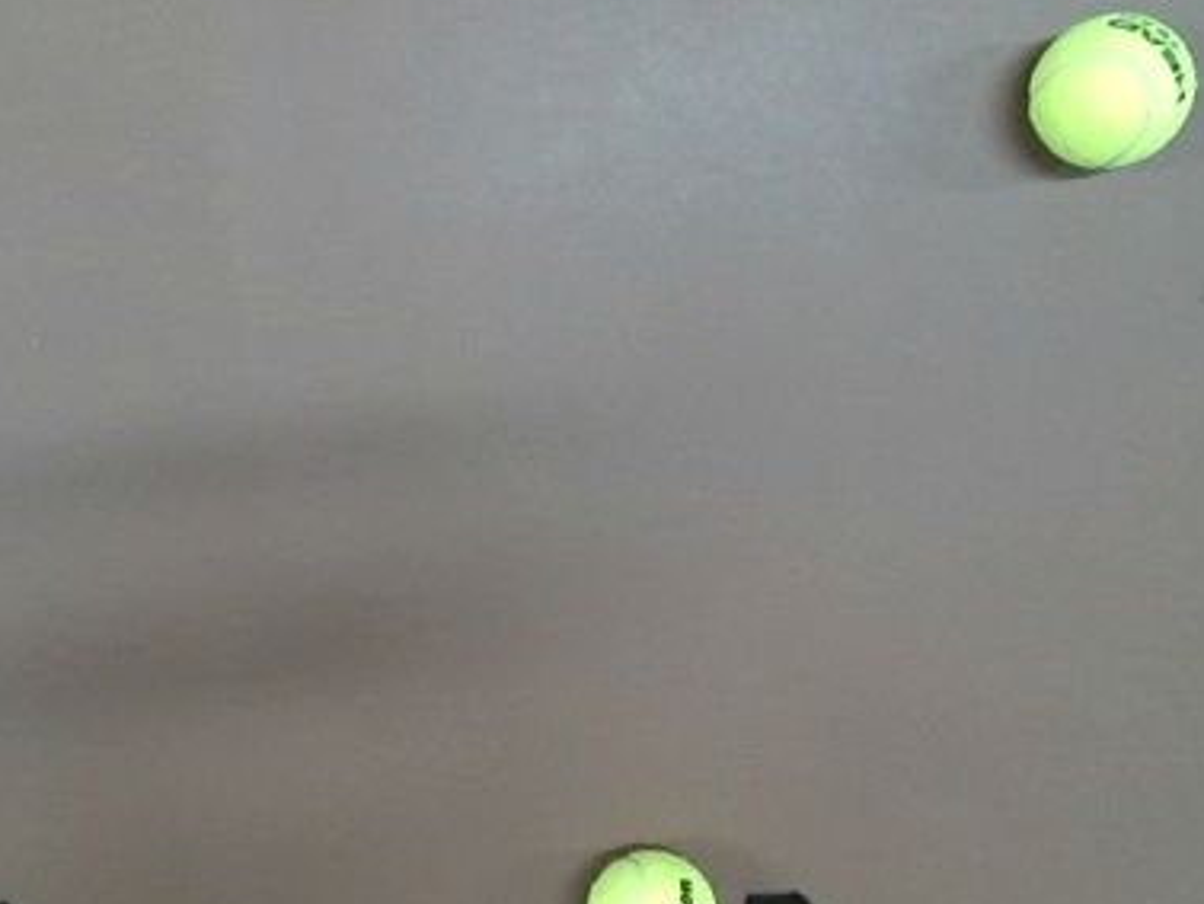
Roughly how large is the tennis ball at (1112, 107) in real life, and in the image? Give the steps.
Physical size ≈ 6.7 cm
Opposite edges: (1112, 14), (1112, 167)
Size in pixels = 167 − 14 = 153 px
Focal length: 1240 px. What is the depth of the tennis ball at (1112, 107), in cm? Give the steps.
Distance from the camera = focal length × physical size ÷ size in pixels = 1240 × 6.7 ÷ 153 = 54.3 cm
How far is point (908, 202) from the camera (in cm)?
59.7
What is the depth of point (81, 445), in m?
0.638
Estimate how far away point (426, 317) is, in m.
0.617
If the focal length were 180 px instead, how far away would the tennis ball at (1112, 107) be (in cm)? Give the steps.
Distance from the camera = focal length × physical size ÷ size in pixels = 180 × 6.7 ÷ 153 = 7.9 cm
